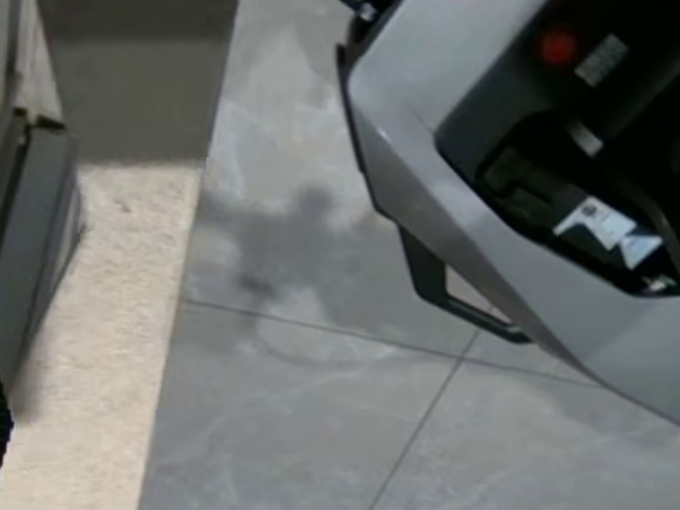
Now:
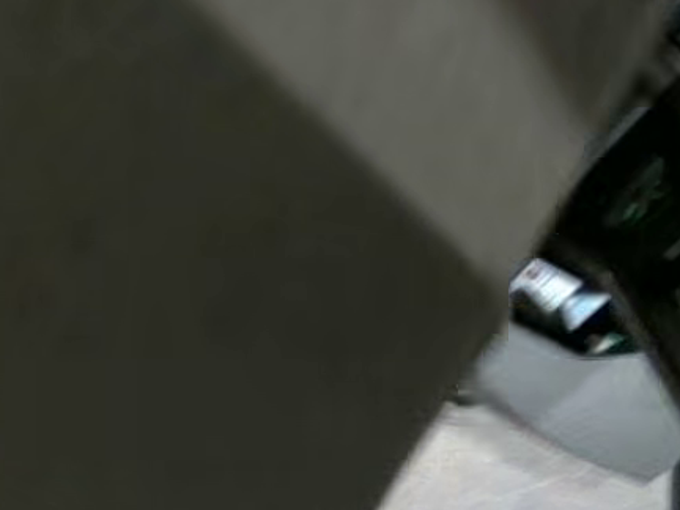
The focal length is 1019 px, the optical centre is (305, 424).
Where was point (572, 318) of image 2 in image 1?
[627, 258]
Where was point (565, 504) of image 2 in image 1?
[626, 463]
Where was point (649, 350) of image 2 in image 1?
out of view
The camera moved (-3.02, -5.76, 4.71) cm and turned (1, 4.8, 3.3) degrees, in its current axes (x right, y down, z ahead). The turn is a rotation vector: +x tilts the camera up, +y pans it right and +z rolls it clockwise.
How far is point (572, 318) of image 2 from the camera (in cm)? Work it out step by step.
In image 1: (627, 258)
Lens distortion: small
Without the rotation = (627, 258) rotated by (-1, -4.8, -3.3) degrees = (525, 264)
Disparity in y = 264 - 318 = -54 px
Pixels from centre = 264 - 424 = -160 px
Depth = (focal length * move down - pixels from centre * move ahead) / disparity = (1019 * (-5.76) - (-160) * 4.71) / (-54) = (-5869.44 - (-753.6)) / (-54) = -5115.84 / (-54) = 94.7 cm
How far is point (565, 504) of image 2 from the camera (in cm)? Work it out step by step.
In image 1: (626, 463)
Lens distortion: small
Without the rotation = (626, 463) rotated by (-1, -4.8, -3.3) degrees = (537, 464)
Disparity in y = 464 - 504 = -40 px
Pixels from centre = 464 - 424 = 40 px
Depth = (focal length * move down - pixels from centre * move ahead) / disparity = (1019 * (-5.76) - 40 * 4.71) / (-40) = (-5869.44 - 188.4) / (-40) = -6057.84 / (-40) = 151.4 cm
